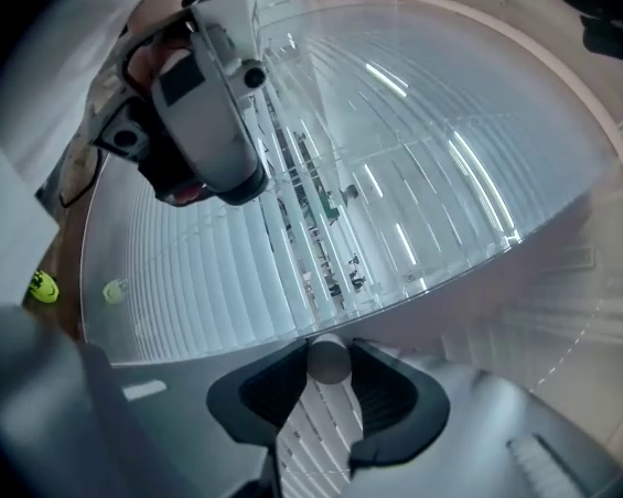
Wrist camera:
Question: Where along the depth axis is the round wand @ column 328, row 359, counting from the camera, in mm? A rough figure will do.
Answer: 93 mm

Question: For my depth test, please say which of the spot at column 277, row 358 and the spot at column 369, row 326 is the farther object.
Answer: the spot at column 369, row 326

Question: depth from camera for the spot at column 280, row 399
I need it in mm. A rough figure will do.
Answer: 69 mm

